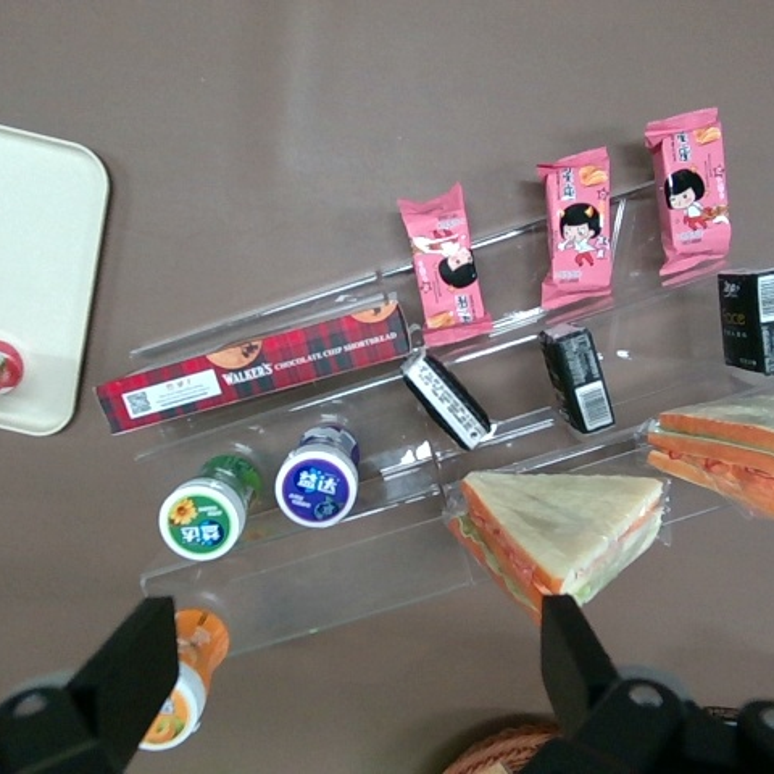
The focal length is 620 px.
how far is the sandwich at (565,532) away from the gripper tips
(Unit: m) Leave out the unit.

0.24

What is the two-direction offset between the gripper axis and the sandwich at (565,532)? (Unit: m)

right 0.10; down 0.06

